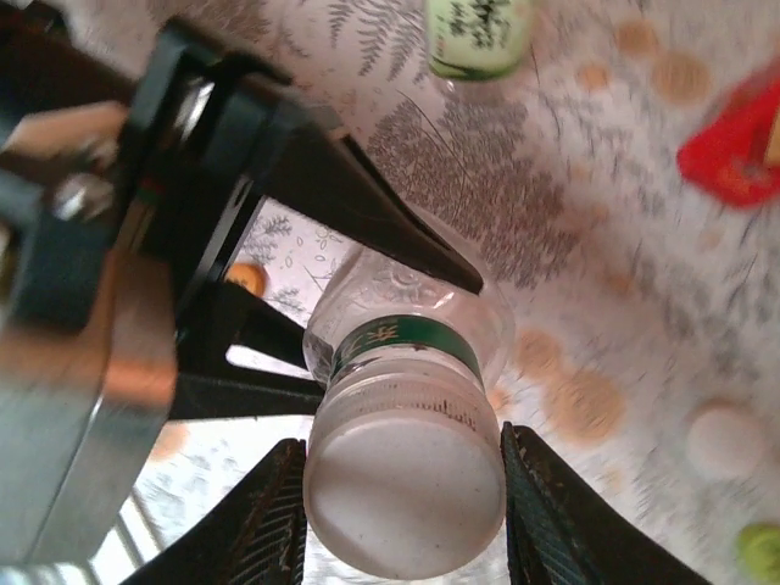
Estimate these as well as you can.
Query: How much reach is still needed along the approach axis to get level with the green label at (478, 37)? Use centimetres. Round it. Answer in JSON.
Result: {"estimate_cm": 21}
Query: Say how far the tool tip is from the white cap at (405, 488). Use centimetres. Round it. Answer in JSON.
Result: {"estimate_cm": 1}
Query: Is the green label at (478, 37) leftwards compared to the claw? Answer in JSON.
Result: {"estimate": false}
